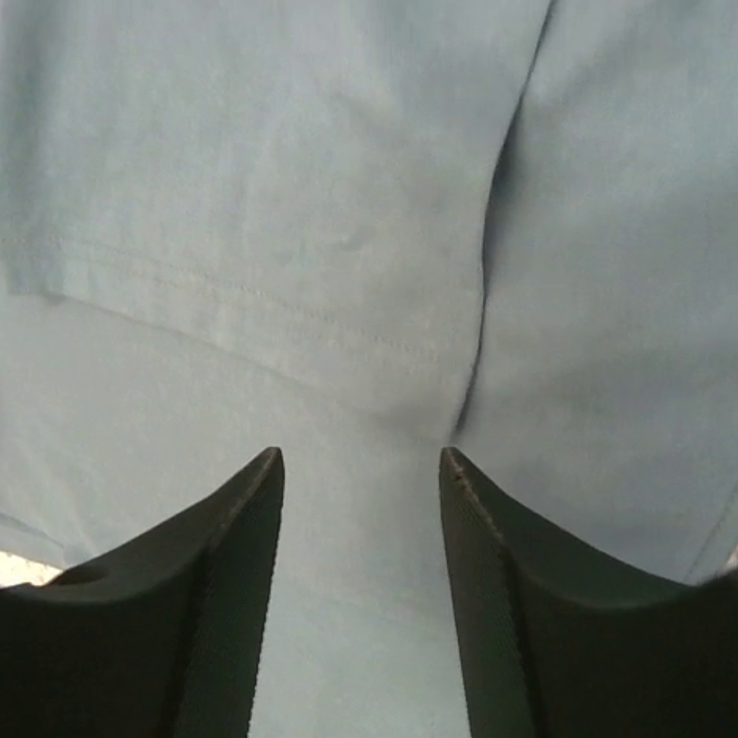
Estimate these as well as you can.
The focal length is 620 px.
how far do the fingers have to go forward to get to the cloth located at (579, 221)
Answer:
1.9 inches
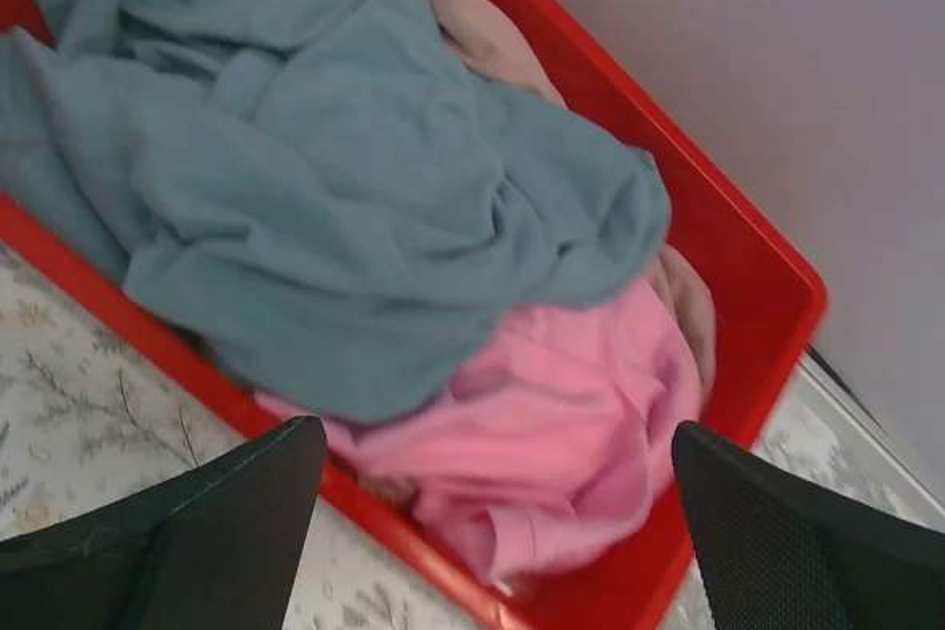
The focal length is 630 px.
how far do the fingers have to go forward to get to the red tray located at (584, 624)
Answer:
0.8 inches
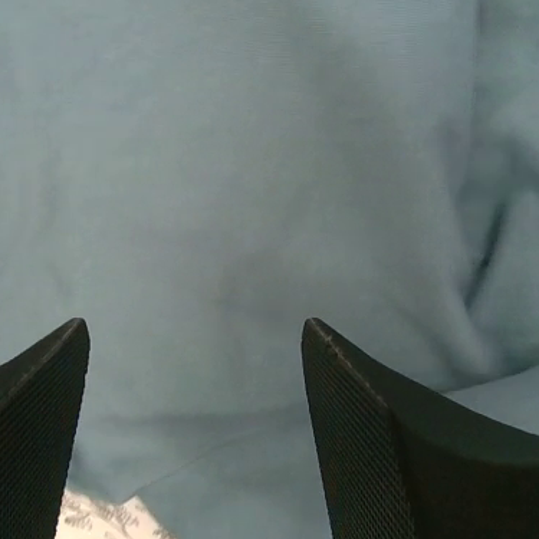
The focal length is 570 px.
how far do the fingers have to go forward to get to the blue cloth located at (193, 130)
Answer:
3.5 inches
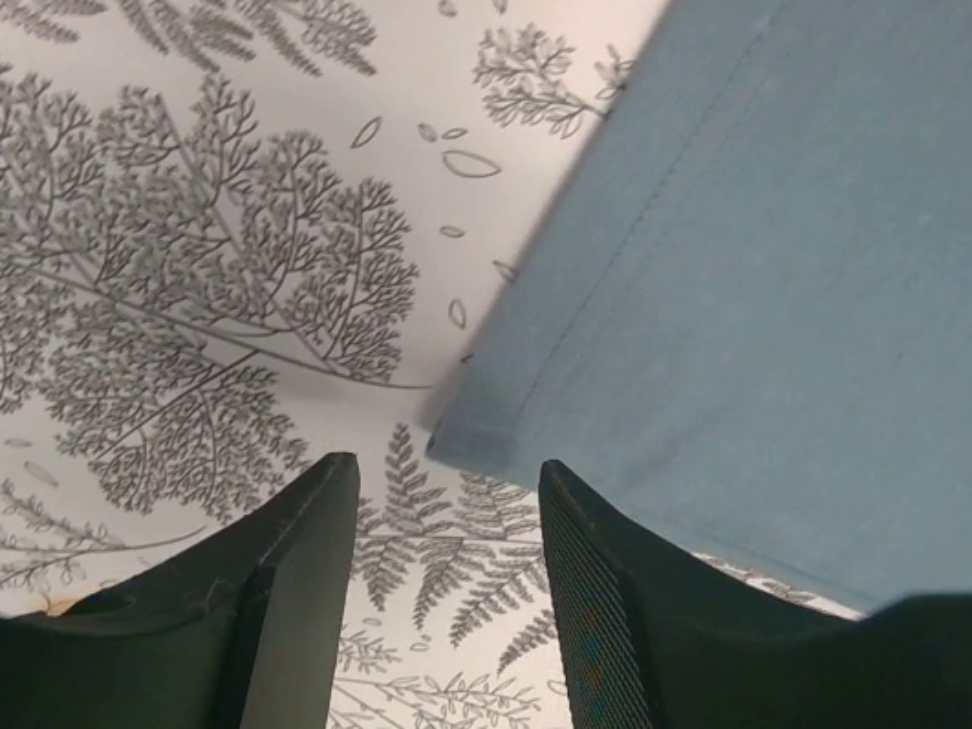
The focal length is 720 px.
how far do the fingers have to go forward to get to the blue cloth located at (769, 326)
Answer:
1.2 inches
